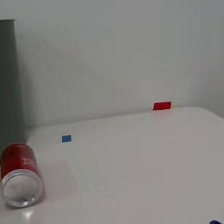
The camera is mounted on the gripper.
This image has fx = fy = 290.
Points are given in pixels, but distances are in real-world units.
- distance between the spot at pixel (107, 54) and the spot at pixel (97, 9): 0.094 meters.
- farther from lens, the spot at pixel (125, 93) or the spot at pixel (93, 183): The spot at pixel (125, 93).
- extra depth of the spot at pixel (211, 43) over the spot at pixel (206, 135): 0.157 meters.
- est. distance the spot at pixel (57, 138) to the spot at pixel (206, 135): 0.289 meters.
- depth to the spot at pixel (107, 54): 0.663 meters.
